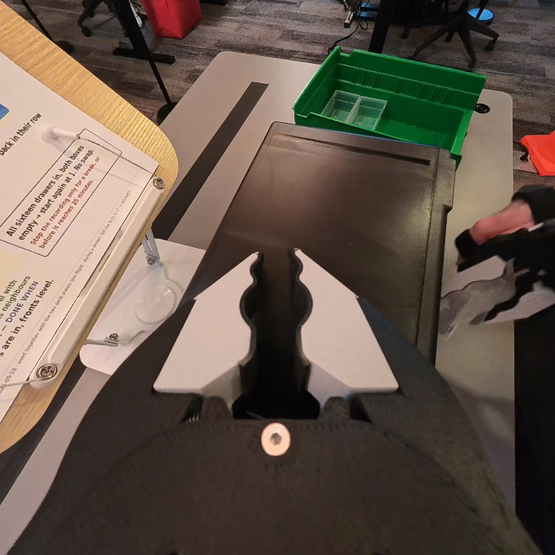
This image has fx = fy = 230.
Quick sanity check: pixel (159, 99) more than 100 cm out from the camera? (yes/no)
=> Yes.
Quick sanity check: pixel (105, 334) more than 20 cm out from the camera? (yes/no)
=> Yes.
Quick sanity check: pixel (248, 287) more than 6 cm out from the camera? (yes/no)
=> Yes.
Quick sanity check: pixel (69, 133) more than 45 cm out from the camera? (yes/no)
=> No.
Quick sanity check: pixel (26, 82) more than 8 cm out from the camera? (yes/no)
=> Yes.
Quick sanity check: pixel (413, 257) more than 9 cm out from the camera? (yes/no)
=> Yes.
